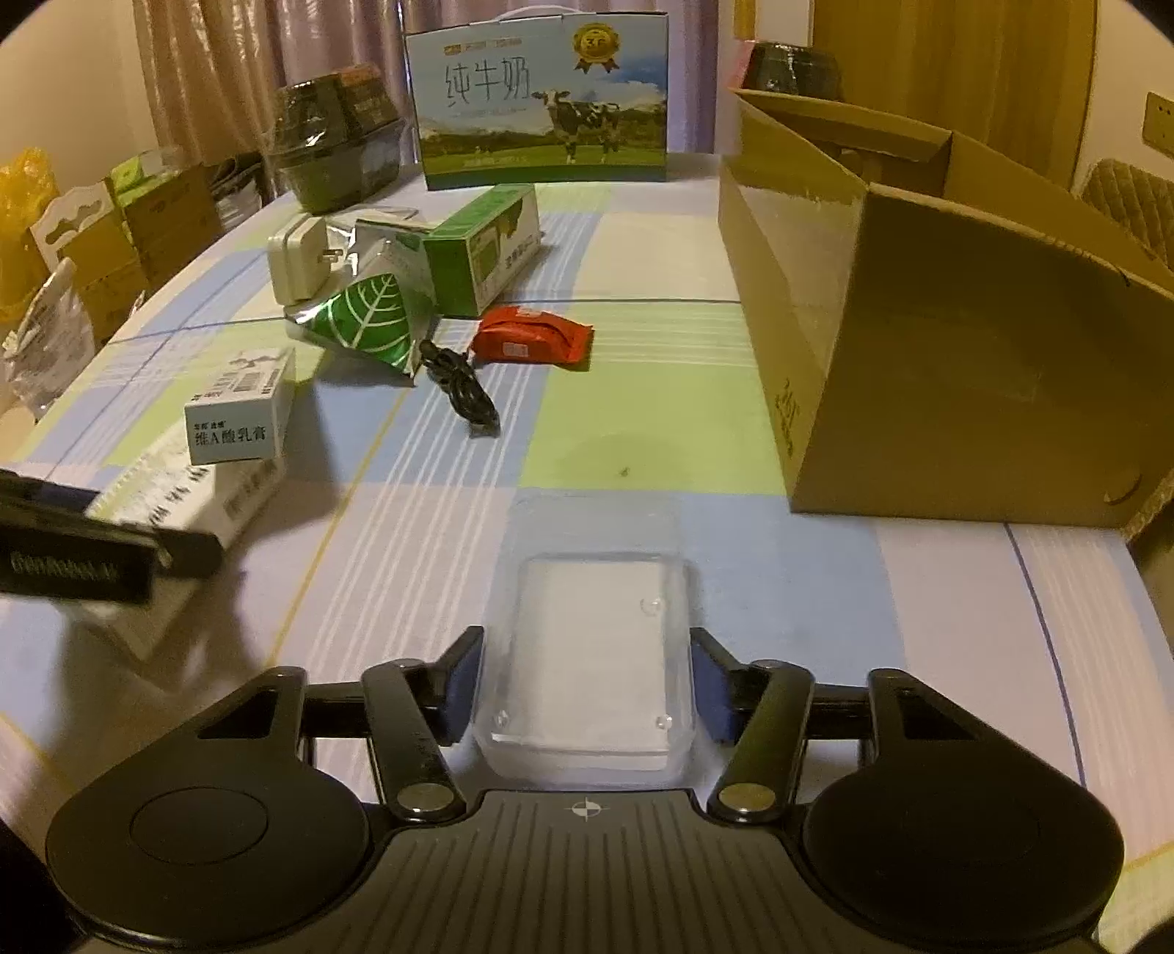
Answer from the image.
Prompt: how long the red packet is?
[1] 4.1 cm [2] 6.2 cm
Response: [2]

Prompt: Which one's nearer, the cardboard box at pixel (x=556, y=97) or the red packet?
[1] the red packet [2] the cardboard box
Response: [1]

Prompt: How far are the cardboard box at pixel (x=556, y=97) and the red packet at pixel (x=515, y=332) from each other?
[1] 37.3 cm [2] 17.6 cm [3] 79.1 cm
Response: [1]

